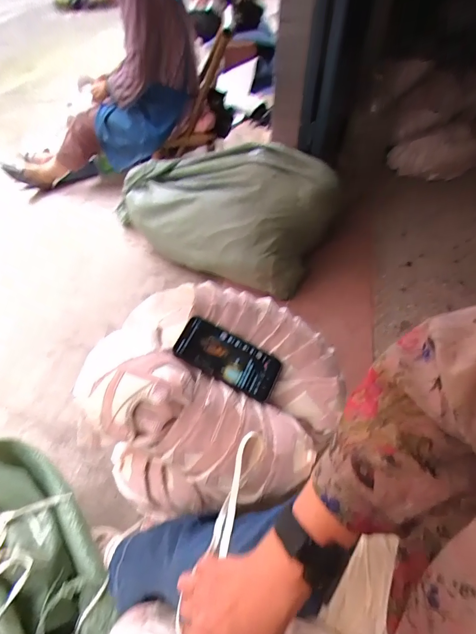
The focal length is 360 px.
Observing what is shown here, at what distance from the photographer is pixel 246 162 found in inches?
45.27

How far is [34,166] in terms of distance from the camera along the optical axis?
1735 mm

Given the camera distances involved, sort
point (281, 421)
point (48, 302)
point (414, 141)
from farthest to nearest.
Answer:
point (414, 141), point (48, 302), point (281, 421)

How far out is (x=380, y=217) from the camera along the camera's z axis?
1426 millimetres

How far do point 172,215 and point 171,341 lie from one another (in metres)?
0.67

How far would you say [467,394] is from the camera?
0.24 metres

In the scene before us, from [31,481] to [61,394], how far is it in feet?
1.40

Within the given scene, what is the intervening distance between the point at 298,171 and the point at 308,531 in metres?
1.08

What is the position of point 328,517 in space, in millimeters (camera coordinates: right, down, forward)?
(69, 153, 278)

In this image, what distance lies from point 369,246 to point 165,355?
110.1cm

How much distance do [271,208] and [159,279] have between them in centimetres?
49.1

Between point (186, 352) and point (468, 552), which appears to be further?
point (186, 352)

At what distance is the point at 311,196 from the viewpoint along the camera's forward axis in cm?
115.3

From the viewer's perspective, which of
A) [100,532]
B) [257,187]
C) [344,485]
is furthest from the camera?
[257,187]

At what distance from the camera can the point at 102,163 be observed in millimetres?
1741

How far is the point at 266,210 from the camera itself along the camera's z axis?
1141mm

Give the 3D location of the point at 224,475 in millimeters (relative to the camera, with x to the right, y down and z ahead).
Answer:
(-18, 210, 485)

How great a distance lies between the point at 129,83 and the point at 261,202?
0.78 metres

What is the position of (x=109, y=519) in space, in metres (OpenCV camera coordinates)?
(-0.289, 0.459, 0.824)

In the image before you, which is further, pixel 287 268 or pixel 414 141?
pixel 414 141

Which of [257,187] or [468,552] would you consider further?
[257,187]

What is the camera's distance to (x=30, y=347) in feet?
3.77

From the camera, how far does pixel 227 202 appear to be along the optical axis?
114.3 cm
